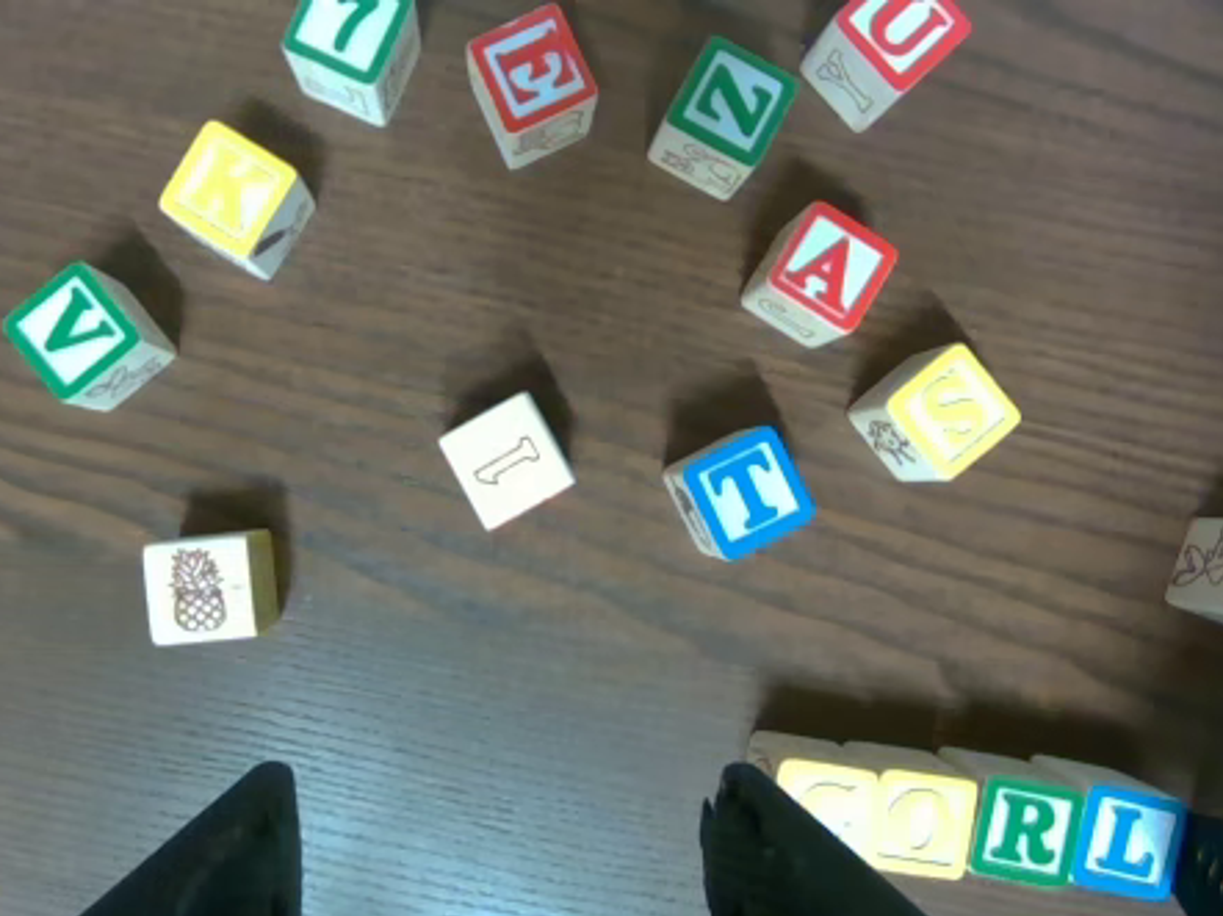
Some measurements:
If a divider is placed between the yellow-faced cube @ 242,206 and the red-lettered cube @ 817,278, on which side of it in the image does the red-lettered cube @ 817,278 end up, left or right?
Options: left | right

right

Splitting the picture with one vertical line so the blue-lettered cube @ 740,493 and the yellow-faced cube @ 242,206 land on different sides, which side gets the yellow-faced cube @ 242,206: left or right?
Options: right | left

left

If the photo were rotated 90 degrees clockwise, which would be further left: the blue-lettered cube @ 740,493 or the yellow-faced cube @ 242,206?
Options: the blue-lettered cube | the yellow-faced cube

the blue-lettered cube

